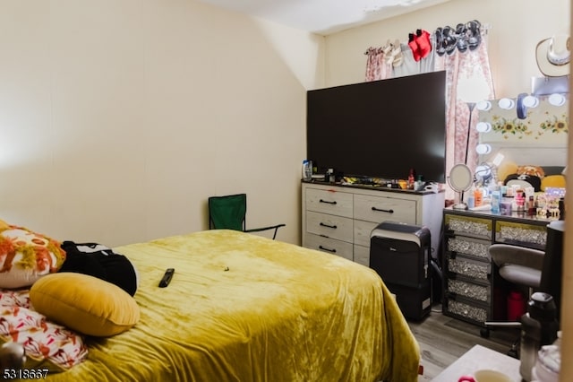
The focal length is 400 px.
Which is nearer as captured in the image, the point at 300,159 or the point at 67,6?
the point at 67,6

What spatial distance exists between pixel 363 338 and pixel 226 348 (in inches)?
31.2

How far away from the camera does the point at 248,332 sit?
1.54m

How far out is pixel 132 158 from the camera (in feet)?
10.6

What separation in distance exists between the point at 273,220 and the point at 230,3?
2123mm

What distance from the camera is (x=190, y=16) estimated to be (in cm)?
350

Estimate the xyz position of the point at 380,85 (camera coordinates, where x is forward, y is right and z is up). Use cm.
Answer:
(388, 90, 101)

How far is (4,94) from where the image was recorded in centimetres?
260

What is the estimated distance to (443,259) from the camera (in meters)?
3.13

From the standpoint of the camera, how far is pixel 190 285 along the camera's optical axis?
1908 mm

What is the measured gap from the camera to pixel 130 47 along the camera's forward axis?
3.16 m

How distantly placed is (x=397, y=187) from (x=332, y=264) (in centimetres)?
162

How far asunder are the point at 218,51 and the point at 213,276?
7.94 feet

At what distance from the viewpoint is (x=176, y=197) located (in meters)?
3.51

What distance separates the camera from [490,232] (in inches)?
113

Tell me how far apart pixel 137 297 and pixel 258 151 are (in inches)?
99.4

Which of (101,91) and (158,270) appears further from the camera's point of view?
(101,91)

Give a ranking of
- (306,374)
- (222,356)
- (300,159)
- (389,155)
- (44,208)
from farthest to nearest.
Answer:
1. (300,159)
2. (389,155)
3. (44,208)
4. (306,374)
5. (222,356)

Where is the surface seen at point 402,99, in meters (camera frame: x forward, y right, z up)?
(3.70, 1.06, 0.83)

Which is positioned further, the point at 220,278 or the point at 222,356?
the point at 220,278

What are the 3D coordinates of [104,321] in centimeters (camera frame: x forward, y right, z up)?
(134, -61, -43)

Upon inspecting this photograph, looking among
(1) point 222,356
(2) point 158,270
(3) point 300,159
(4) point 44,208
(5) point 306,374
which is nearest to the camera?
(1) point 222,356

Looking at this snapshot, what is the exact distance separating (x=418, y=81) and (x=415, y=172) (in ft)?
2.64
